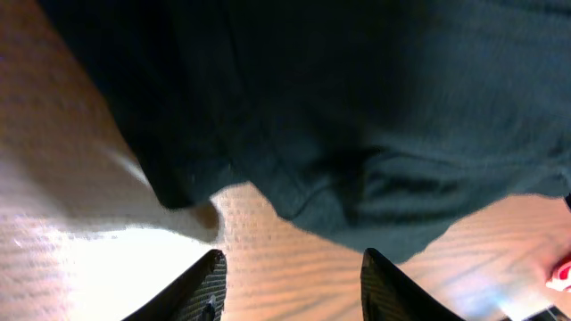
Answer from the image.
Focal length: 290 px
- how much further forward from the jaw tips to the black cloth at (x=381, y=106)
Use mm.
= 12
- Tell me whether the black cloth at (x=381, y=106) sits left of the fingers.
= nope
- Going by the picture from the wrist, should the gripper shift up or shift down to point at the black cloth at (x=381, y=106)?
= up
